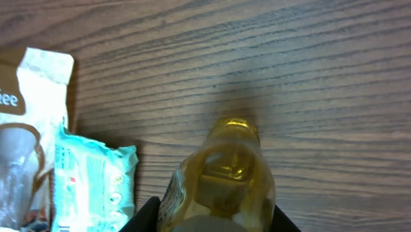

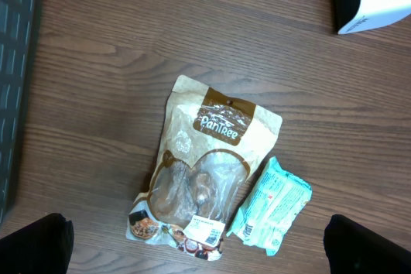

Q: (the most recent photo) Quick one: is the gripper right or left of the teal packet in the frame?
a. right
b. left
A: b. left
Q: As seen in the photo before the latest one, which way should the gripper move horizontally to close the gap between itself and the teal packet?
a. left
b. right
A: a. left
